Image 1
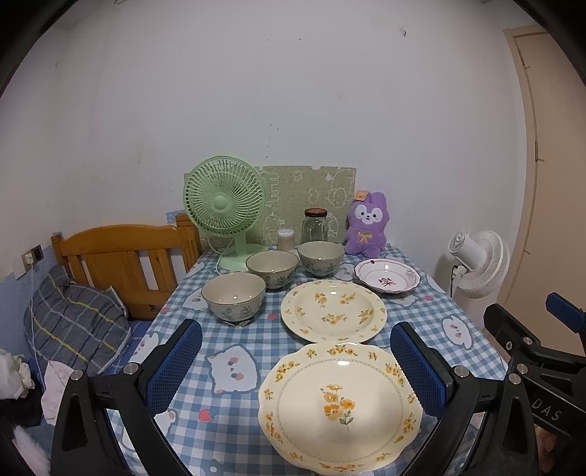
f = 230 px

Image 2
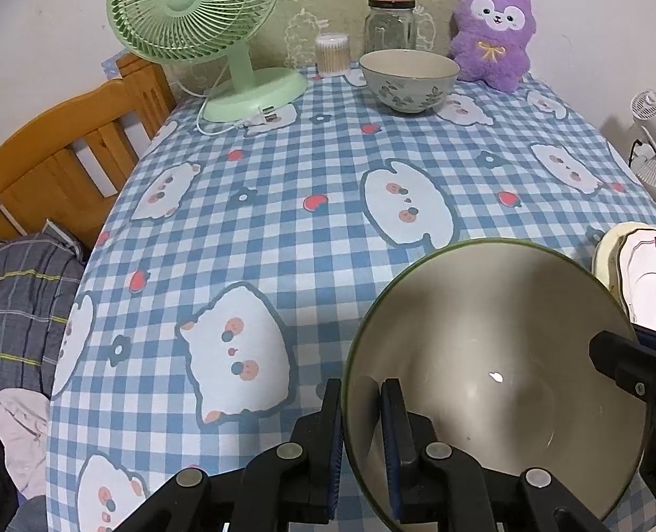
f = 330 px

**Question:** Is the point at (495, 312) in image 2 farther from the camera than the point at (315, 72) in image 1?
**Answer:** No

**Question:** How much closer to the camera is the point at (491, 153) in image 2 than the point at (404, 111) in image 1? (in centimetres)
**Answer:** 30.2

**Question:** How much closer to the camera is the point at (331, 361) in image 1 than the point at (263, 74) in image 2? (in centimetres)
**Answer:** 16.6

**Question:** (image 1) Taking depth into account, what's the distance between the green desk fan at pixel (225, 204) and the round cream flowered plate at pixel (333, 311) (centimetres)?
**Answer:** 35.0

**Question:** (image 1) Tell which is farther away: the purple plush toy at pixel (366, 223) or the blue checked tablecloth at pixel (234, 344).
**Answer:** purple plush toy

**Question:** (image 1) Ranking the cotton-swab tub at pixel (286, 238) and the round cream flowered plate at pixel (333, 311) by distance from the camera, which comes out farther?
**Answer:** cotton-swab tub

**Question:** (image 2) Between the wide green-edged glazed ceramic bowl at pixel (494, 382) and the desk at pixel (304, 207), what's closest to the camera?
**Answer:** wide green-edged glazed ceramic bowl

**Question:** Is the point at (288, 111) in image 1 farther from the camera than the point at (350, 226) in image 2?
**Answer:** Yes

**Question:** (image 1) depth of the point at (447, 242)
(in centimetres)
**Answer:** 85.1

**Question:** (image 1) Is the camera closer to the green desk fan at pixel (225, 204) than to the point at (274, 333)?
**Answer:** No

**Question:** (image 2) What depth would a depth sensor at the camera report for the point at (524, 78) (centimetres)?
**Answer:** 47.9

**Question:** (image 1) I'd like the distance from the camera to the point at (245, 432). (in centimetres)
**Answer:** 22.0

